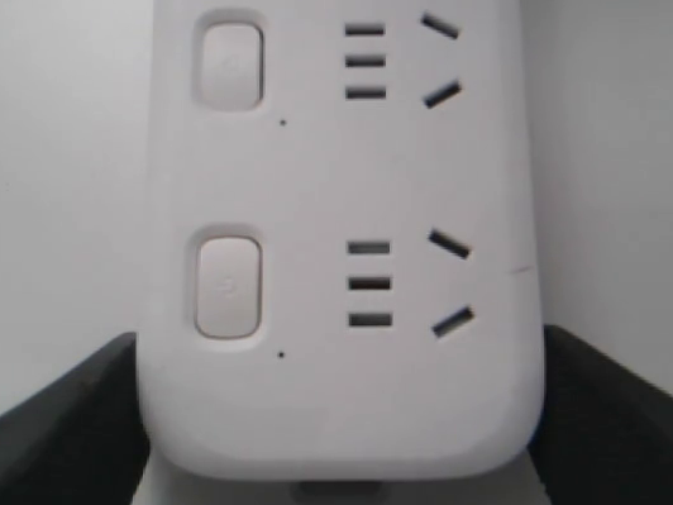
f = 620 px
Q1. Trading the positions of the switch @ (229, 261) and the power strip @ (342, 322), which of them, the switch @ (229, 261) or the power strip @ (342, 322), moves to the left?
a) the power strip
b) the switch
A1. a

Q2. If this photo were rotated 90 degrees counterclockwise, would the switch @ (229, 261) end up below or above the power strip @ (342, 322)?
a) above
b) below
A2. b

